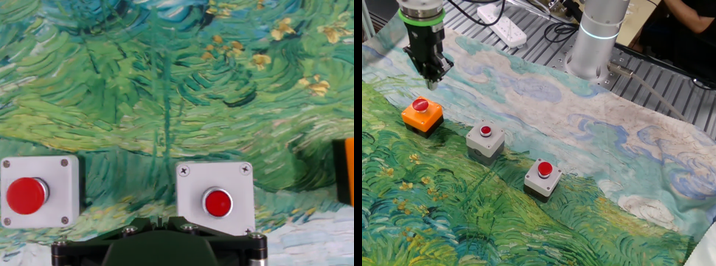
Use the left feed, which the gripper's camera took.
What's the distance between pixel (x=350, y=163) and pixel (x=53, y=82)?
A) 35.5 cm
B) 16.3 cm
A)
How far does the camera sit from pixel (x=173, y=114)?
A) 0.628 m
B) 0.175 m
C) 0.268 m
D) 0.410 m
D)
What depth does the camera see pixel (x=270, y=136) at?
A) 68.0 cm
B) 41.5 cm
B)
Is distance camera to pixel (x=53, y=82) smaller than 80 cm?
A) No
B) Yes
B)
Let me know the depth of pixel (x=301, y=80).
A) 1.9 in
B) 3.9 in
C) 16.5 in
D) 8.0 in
C)
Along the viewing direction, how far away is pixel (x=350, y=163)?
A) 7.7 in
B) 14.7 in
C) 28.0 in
B)
